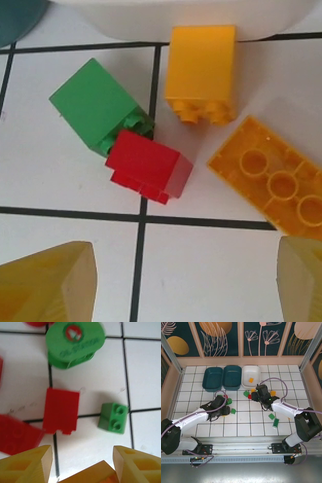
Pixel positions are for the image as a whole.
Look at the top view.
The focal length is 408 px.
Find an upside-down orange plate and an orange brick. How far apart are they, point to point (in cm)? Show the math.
Upside-down orange plate: at (287, 176), depth ≈ 17.9 cm
Orange brick: at (201, 71), depth ≈ 19.2 cm
Offset in the image plane ≈ 6.0 cm
Depth offset = 19.2 − 17.9 = 1.3 cm
Straight-line distance = √(offset in the image plane² + depth offset²) = √(6.0² + 1.3²) = 6.1 cm
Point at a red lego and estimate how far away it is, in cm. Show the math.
Position in the image: (147, 165)
Edge pixels: (137, 193), (159, 143)
Apparent size = √((159 − 137)² + (193 − 143)²) = 55 px
Real size ≈ 2.5 cm
Depth = focal length × real size / apparent size = 408 × 2.5 / 55 = 18.5 cm
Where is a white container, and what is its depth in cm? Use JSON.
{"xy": [156, 4], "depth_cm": 17.4}
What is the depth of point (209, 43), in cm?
19.5
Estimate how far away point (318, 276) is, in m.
0.07
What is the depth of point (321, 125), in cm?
20.2
